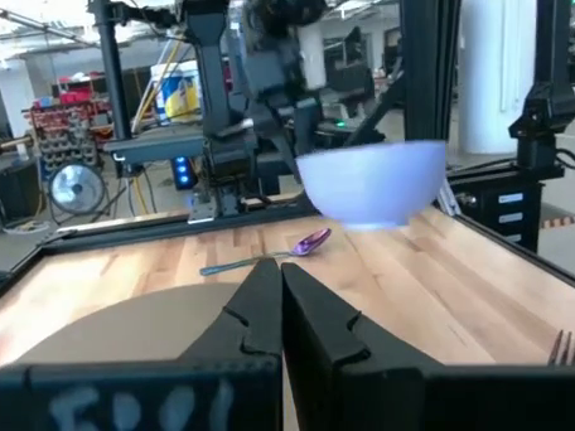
Relative to the utensil near <309, 243>, is the dark metal fork near <569, 354> up or down in the image?
Down.

Is the gripper positioned right of where the utensil near <309, 243> is?
No.

do the fingertips undershoot the dark metal fork near <569, 354> when the gripper goes 300 millimeters forward?
No.

The dark metal fork near <569, 354> is where the utensil near <309, 243> has to end up. Which way does it move, left or right?
Right.

Across the image, toward the utensil near <309, 243>, which way does the blue-green spoon-like handle near <208, 271> need to go? Left or right?
Right.

To drag the blue-green spoon-like handle near <208, 271> across to the dark metal fork near <569, 354>, does it go up or down in the image?
Down.

Moving the utensil near <309, 243> so it sits at the dark metal fork near <569, 354>: farther from the camera, or closer to the camera?
Closer.

